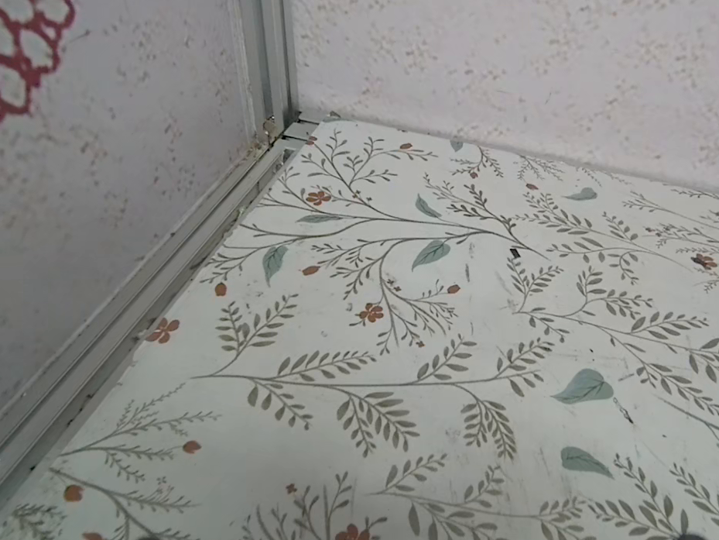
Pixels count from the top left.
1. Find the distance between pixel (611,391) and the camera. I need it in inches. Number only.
9.8
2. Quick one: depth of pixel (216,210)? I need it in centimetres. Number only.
43.5
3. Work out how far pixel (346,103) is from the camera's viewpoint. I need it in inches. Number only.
19.1
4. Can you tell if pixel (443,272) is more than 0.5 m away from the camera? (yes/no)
No.
